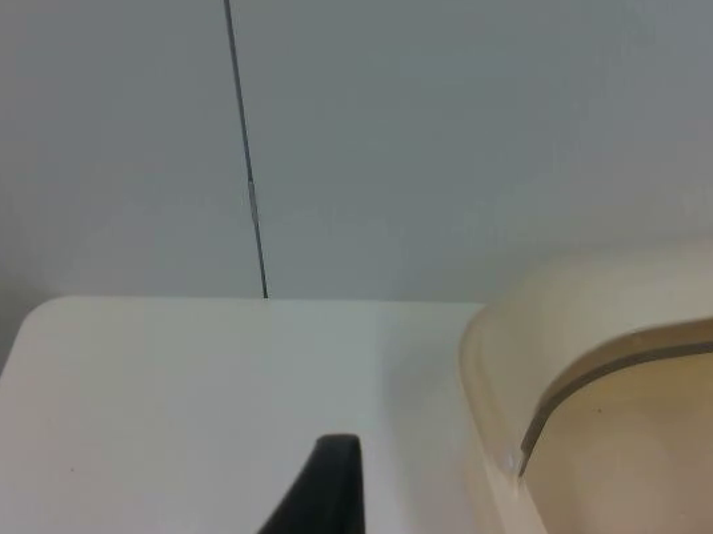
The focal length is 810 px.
Looking at point (x=565, y=508) and point (x=181, y=263), what sits nearer the lens is point (x=565, y=508).
The estimated depth of point (x=512, y=461) from the camera is 48.5cm.
Point (x=455, y=17) is at a depth of 55.2cm.
The real-world distance between point (x=81, y=53) and point (x=655, y=322) is approximately 41.7cm.
The range from the camera to point (x=639, y=31) is 55.9cm.
